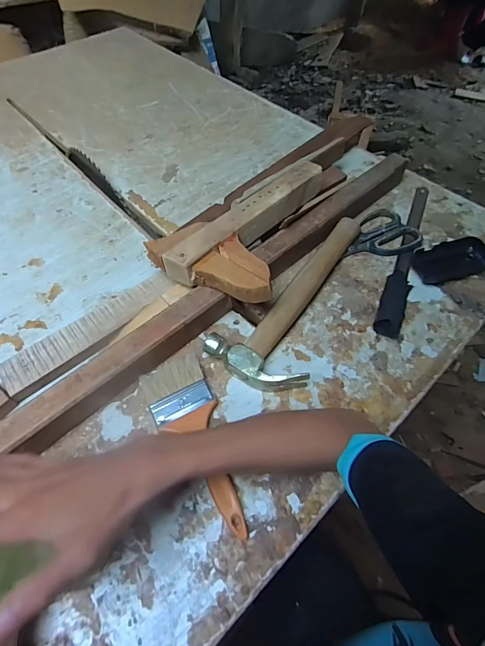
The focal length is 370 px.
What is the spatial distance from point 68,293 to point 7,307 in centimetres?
8.1

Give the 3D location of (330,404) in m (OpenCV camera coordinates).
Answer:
(0.099, 0.090, 0.432)

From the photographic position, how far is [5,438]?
35.3 centimetres

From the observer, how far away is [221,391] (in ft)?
1.439

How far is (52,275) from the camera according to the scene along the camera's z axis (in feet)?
1.713

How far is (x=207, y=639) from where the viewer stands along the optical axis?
1.073ft

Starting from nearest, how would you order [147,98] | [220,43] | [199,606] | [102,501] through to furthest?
1. [102,501]
2. [199,606]
3. [147,98]
4. [220,43]

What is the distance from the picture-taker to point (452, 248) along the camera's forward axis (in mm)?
552

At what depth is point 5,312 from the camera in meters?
0.486

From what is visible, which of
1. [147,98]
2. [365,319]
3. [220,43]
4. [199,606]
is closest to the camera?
[199,606]

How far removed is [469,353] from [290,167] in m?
1.098

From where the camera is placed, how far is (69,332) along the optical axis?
0.451 metres

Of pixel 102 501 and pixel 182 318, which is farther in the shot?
pixel 182 318

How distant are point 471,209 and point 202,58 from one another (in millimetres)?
1585

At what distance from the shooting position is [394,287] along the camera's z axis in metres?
0.511

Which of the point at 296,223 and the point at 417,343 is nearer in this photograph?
the point at 417,343

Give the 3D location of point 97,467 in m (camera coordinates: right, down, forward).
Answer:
(-0.104, 0.102, 0.269)

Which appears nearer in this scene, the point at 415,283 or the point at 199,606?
the point at 199,606

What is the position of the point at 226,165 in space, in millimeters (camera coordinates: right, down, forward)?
(-31, -300, 672)

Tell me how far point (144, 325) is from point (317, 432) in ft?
0.722

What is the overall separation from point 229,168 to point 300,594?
2.178ft

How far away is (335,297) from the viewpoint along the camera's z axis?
20.18 inches

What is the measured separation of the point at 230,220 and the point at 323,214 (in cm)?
14.9
